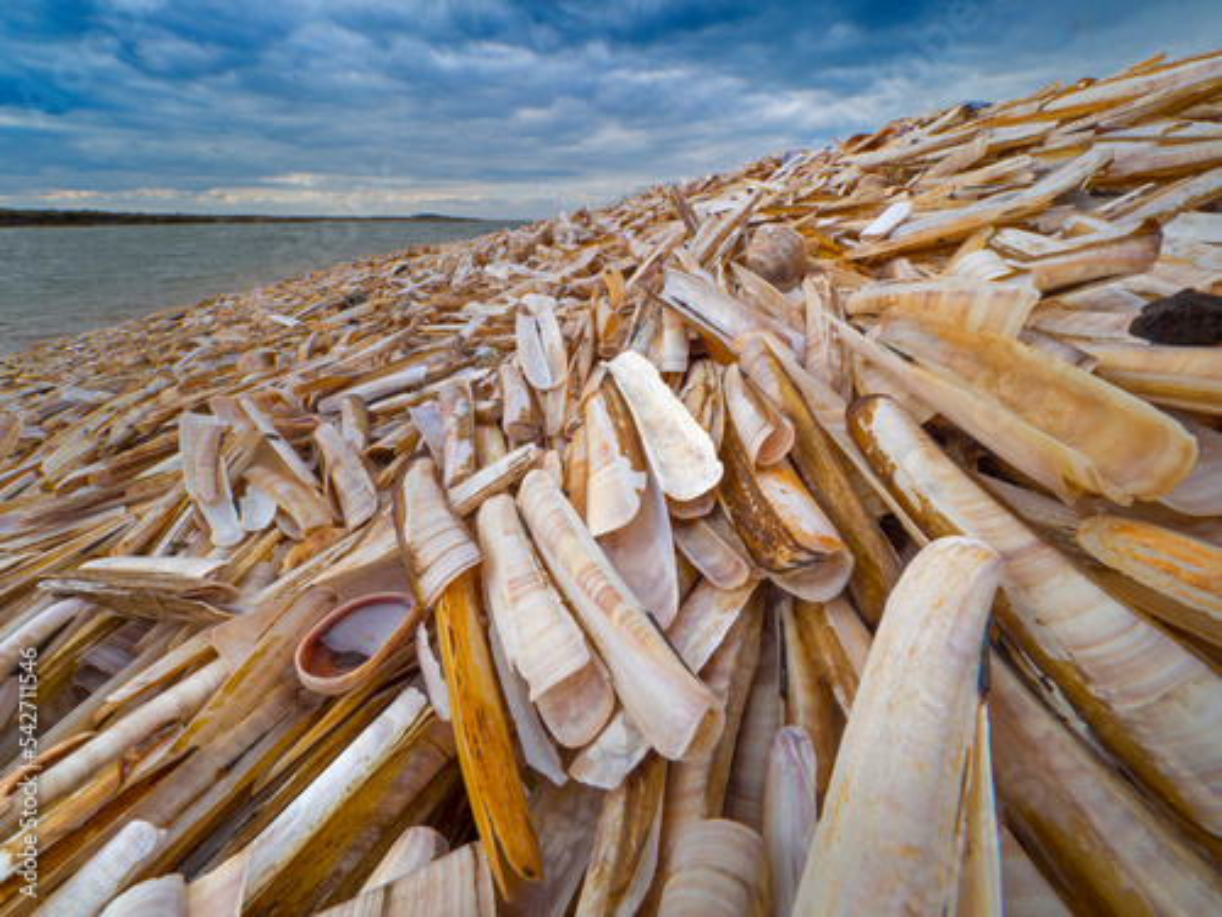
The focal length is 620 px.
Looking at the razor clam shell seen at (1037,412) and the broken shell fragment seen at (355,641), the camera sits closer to the razor clam shell.
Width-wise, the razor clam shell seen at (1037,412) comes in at 3.2 centimetres.
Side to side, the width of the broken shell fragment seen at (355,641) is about 2.4 centimetres.
